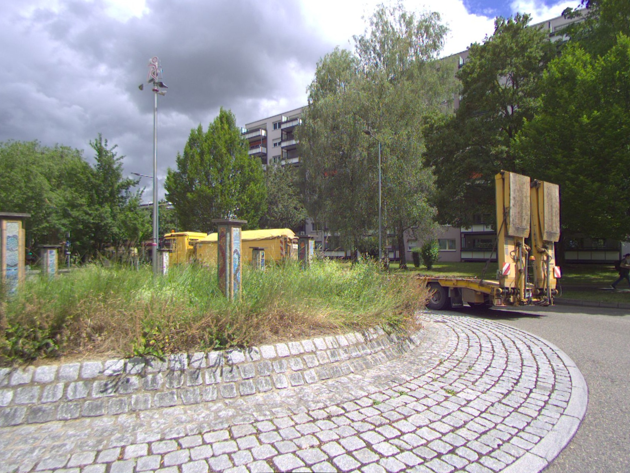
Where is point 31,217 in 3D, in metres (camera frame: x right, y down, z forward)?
(-43.52, -2.74, 58.16)

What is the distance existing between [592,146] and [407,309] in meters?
10.1

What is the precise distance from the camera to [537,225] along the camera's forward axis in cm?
1038

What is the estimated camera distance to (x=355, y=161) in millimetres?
27714

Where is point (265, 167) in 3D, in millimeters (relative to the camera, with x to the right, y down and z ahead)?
(-6758, -8927, 52368)

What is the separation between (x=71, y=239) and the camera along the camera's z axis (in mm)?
41948

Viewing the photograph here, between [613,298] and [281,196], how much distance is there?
41.2 m

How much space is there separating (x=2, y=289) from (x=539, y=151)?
17.1 metres

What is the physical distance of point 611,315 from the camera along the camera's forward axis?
33.7 ft

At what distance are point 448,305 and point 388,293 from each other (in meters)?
5.86

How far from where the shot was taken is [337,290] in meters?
6.60

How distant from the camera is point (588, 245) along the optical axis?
115ft

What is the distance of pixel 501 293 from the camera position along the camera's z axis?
30.9 ft

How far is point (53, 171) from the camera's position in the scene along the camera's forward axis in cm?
6163

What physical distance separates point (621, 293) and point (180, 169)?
73.9 ft

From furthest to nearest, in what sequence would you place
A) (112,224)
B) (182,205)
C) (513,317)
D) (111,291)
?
1. (112,224)
2. (182,205)
3. (513,317)
4. (111,291)

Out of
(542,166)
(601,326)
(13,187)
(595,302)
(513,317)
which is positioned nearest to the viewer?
(601,326)

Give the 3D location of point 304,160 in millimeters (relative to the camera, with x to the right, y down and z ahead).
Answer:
(-824, -5671, 30199)

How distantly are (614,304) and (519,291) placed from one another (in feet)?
18.3

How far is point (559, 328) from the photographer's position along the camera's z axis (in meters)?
8.01

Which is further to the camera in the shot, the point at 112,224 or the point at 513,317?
the point at 112,224

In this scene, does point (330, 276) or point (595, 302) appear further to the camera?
point (595, 302)

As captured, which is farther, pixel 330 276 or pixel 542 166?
pixel 542 166
